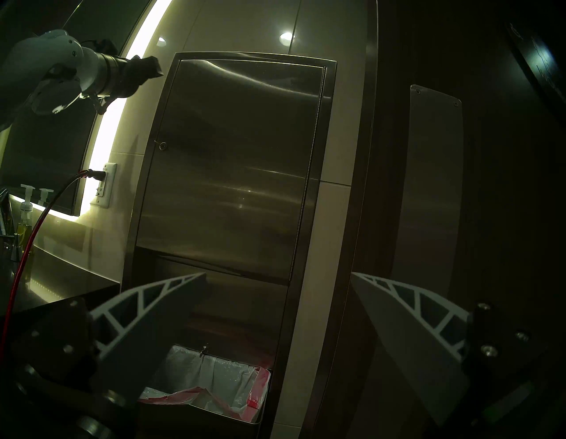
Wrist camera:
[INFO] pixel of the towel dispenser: column 239, row 159
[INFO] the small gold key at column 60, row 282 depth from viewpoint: no small gold key visible
